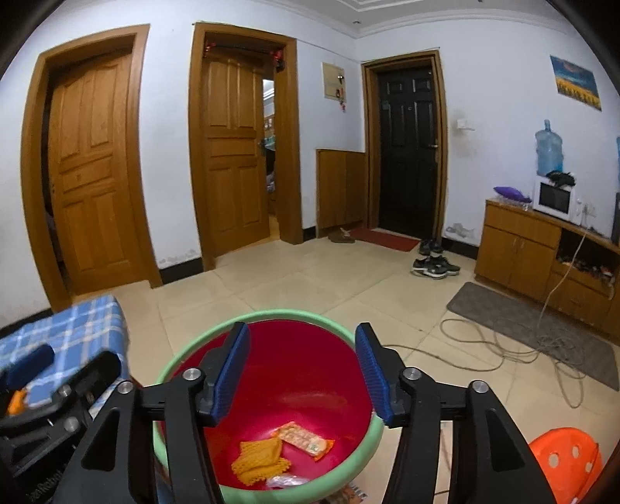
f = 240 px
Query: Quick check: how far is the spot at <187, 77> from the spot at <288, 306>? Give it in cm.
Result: 174.1 centimetres
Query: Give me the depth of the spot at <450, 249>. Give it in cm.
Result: 202.0 centimetres
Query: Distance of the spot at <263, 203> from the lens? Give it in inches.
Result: 93.2 inches
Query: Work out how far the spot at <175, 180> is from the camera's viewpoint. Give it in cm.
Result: 141.6 centimetres
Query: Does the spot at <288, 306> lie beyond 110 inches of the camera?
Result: No
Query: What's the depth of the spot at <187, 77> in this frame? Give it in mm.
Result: 1166 millimetres
